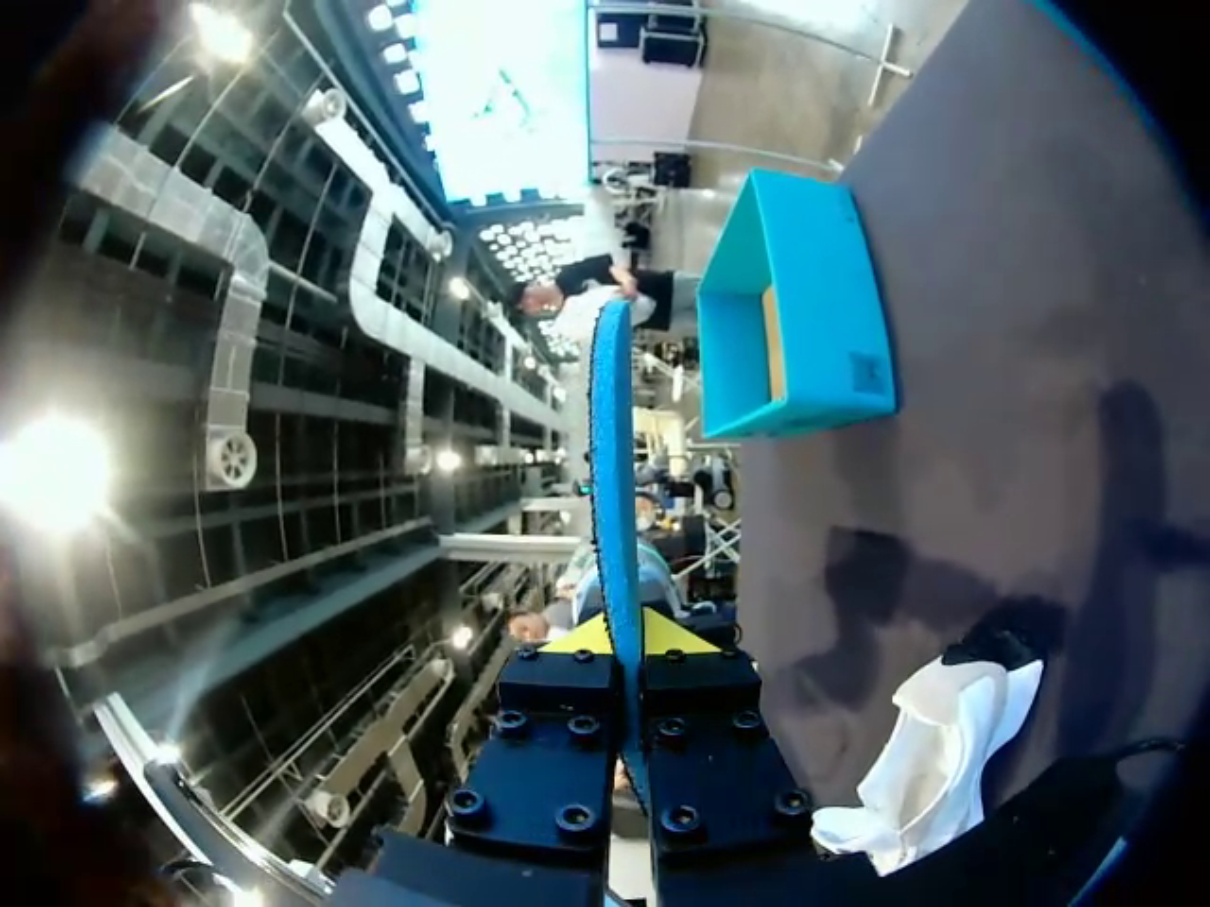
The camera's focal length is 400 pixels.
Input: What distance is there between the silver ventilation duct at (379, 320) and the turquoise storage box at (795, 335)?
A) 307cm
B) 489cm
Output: B
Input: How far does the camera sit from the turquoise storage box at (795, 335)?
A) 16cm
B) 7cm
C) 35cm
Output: C
